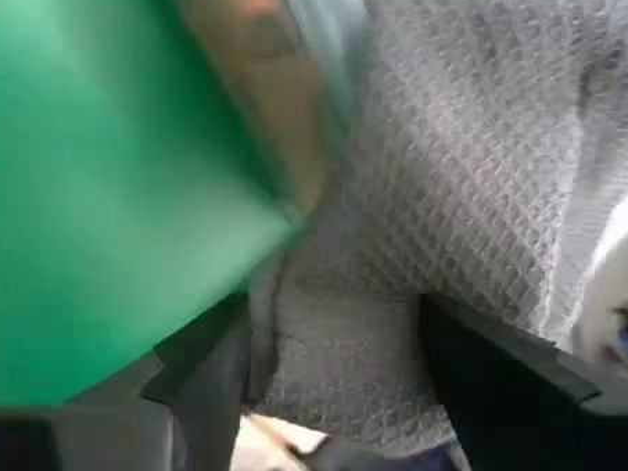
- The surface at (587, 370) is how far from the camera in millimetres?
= 70
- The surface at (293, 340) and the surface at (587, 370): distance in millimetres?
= 55
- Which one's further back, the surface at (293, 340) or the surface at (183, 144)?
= surface at (183, 144)
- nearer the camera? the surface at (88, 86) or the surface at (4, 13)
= surface at (4, 13)
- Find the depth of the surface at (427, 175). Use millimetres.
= 95
